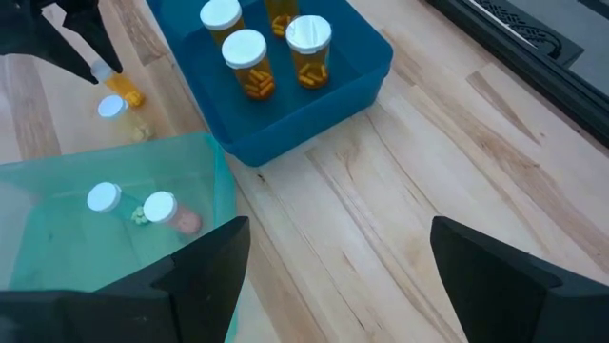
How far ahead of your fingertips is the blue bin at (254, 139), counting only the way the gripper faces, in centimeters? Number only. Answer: 17
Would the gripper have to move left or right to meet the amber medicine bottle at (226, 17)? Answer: left
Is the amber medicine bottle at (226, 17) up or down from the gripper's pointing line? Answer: up
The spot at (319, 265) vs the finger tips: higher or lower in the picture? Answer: lower
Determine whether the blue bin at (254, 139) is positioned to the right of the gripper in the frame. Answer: no
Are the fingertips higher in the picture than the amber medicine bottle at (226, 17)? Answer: no
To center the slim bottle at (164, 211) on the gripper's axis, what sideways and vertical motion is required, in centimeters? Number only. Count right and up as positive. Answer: (-13, -6)
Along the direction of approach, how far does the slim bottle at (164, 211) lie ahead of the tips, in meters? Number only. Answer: 0.13
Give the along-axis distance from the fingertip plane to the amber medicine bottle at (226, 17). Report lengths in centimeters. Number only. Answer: 27
